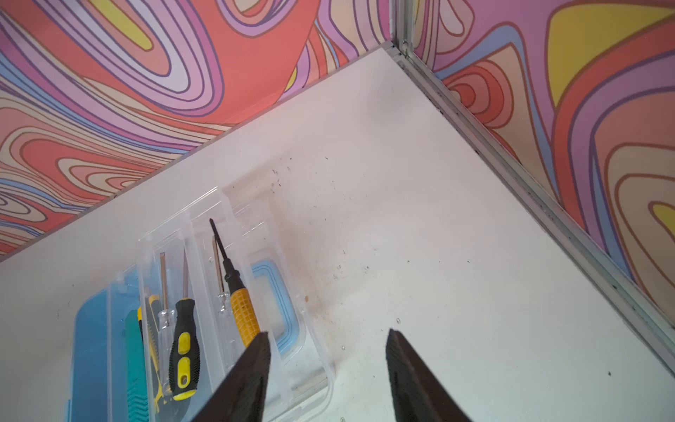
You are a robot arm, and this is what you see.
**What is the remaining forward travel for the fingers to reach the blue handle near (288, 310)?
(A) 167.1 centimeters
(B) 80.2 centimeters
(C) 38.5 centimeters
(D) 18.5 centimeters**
(D) 18.5 centimeters

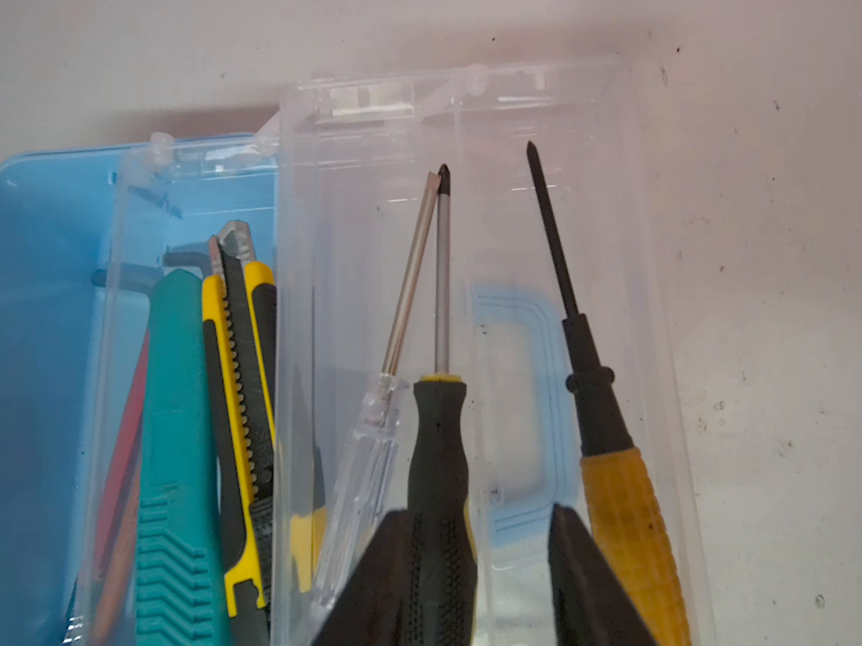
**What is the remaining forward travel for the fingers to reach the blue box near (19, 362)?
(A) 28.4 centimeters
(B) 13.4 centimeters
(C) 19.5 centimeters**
(B) 13.4 centimeters

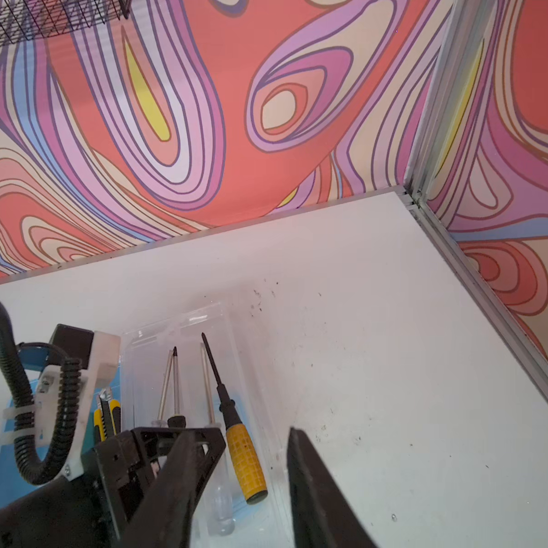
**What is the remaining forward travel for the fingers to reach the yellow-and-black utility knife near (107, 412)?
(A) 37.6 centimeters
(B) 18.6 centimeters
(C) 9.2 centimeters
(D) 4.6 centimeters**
(B) 18.6 centimeters

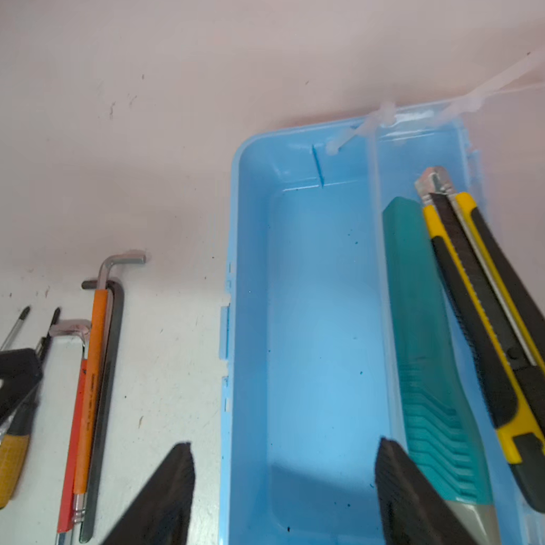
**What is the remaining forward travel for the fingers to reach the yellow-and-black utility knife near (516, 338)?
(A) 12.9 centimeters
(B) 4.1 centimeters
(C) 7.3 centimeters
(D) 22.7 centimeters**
(C) 7.3 centimeters

